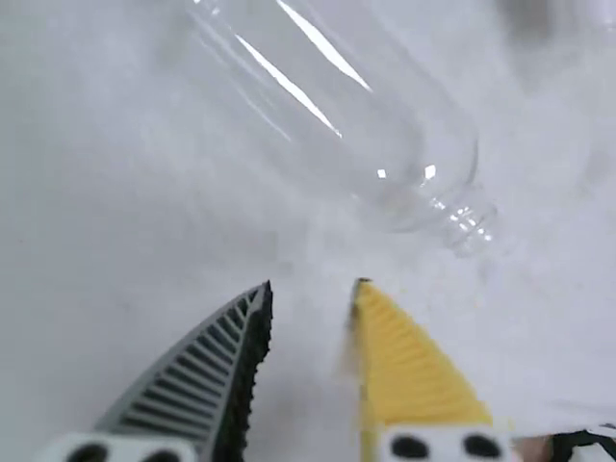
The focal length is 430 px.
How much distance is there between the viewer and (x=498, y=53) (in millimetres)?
132

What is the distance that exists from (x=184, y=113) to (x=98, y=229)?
0.181 feet

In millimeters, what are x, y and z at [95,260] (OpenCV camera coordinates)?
(-81, 10, 165)

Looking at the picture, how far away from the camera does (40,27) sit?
0.14 m

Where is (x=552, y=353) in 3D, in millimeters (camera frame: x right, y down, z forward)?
(92, 45, 164)

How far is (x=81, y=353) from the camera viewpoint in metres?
0.18

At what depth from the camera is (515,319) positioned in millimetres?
160

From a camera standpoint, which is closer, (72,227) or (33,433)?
(72,227)

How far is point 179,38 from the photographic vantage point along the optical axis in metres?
0.14

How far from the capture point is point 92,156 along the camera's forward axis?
152mm

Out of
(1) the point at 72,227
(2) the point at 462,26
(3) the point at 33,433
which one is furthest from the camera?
(3) the point at 33,433

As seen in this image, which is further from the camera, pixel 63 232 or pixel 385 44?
pixel 63 232

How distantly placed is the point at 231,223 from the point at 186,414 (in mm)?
82

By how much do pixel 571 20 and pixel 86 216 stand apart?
0.562 ft

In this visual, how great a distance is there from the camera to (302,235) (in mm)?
155

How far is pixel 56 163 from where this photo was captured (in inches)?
6.07

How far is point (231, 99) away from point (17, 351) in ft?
0.46

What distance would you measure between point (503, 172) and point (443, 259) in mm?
35

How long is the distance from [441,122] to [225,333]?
9.3 cm

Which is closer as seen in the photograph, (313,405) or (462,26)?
(462,26)

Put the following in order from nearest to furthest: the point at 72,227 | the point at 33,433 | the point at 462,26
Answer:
the point at 462,26
the point at 72,227
the point at 33,433

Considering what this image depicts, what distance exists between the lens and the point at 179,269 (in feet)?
0.54

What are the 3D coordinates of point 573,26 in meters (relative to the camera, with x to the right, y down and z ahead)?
(0.078, -0.061, 0.128)
